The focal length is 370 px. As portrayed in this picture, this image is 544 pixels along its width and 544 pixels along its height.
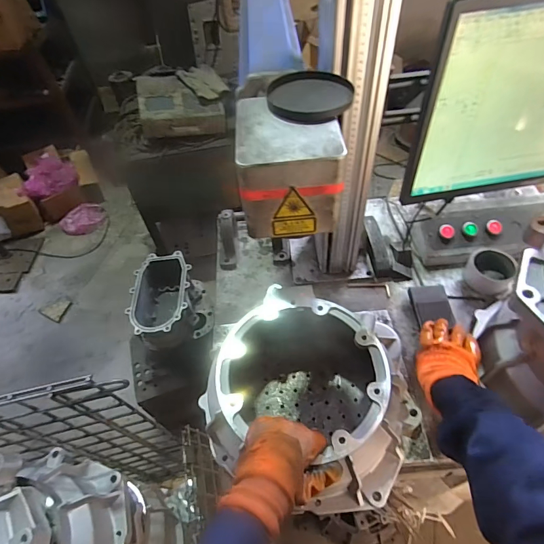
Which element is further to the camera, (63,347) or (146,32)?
(146,32)

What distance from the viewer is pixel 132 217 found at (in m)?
2.089

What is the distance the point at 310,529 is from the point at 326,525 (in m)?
0.071

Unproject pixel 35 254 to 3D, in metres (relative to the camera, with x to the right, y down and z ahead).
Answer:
(-1.261, -0.092, 1.948)

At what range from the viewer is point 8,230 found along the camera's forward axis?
1.977 meters

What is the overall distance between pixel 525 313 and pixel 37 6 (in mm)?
2793

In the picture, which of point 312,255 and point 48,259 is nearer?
point 312,255

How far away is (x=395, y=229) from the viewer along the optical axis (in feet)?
2.818

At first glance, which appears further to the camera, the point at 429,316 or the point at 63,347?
the point at 63,347

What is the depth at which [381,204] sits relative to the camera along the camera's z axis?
911 millimetres

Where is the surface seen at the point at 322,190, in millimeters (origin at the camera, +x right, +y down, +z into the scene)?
(48, -77, 345)

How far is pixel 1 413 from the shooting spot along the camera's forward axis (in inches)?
21.21

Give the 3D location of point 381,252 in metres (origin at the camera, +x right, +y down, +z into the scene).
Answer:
(0.228, -0.040, 0.765)

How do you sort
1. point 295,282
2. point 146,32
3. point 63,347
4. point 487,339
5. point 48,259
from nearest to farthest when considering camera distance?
point 487,339 → point 295,282 → point 63,347 → point 48,259 → point 146,32

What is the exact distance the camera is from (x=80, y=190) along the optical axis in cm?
210.5

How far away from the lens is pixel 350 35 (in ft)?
1.397

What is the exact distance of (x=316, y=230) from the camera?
0.385 meters

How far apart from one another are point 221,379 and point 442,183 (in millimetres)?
461

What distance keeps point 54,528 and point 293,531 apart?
2.889ft

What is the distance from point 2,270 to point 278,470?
79.36 inches

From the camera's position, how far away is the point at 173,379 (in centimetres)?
118.8

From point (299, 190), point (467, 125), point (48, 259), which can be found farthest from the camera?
point (48, 259)

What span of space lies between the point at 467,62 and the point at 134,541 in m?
0.886
